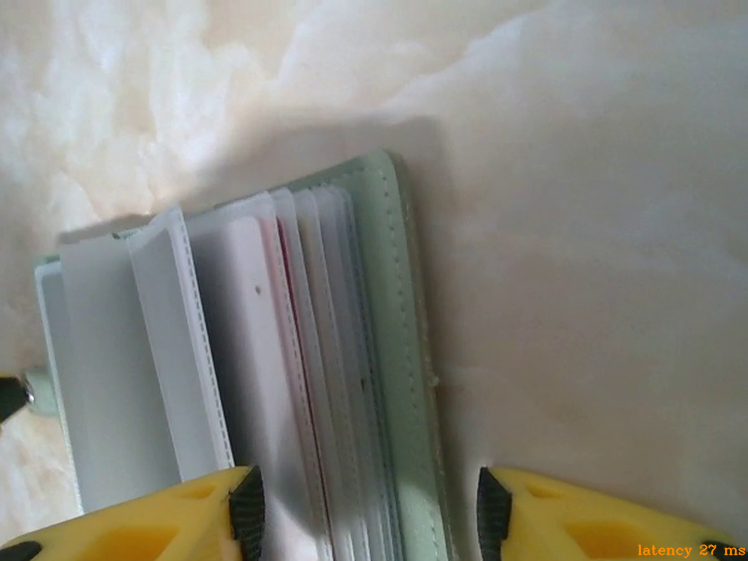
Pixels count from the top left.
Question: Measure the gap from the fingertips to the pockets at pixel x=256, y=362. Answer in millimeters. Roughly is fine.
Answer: 33 millimeters

